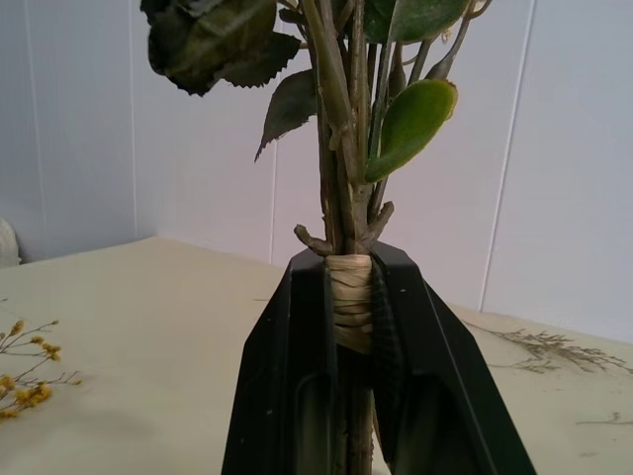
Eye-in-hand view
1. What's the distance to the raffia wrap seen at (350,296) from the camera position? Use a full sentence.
Seen from the camera, the raffia wrap seen at (350,296) lies at a depth of 8.1 centimeters.
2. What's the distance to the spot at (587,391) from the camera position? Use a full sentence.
Seen from the camera, the spot at (587,391) lies at a depth of 41.7 centimeters.
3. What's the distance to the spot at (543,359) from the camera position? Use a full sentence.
Seen from the camera, the spot at (543,359) lies at a depth of 47.8 centimeters.
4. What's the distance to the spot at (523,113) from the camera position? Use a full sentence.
Seen from the camera, the spot at (523,113) lies at a depth of 55.8 centimeters.
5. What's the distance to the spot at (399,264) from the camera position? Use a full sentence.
Seen from the camera, the spot at (399,264) lies at a depth of 7.9 centimeters.
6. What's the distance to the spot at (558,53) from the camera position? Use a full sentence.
Seen from the camera, the spot at (558,53) lies at a depth of 52.8 centimeters.
